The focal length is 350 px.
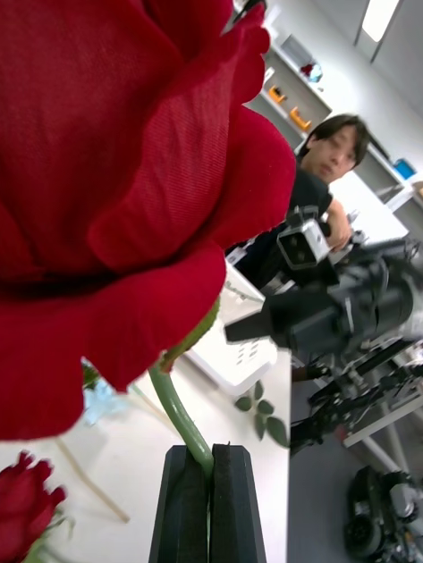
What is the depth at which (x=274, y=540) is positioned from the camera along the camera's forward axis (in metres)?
0.52

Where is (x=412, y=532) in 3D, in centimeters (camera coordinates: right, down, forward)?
(114.0, 142.5, 197.6)

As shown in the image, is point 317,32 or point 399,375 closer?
point 399,375

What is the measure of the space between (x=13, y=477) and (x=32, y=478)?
1.5cm

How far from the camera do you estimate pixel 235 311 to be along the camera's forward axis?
0.88 meters

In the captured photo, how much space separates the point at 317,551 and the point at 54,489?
5.923ft

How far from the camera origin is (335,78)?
4423 mm

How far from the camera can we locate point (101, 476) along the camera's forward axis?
40.4cm

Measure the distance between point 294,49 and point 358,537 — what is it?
4.95 metres

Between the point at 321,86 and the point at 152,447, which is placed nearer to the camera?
the point at 152,447

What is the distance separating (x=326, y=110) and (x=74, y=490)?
16.463 ft

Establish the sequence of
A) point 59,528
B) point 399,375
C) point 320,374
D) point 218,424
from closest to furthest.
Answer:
point 59,528 < point 218,424 < point 399,375 < point 320,374

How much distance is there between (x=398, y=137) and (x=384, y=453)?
372.1 cm

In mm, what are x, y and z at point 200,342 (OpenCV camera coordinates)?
(-22, 128, 733)

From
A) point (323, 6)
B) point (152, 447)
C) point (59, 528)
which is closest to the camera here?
point (59, 528)

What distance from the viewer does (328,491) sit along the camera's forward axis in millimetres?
2040

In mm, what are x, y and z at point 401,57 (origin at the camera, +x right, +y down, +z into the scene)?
(2113, -2491, 3854)

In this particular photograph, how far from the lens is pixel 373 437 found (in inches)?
106.82

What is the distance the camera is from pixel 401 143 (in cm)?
436.0

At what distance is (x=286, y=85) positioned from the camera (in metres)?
4.44

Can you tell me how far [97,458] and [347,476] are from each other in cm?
240.6

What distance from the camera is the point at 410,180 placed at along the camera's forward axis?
167.59 inches

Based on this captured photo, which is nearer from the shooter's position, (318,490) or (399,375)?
(399,375)
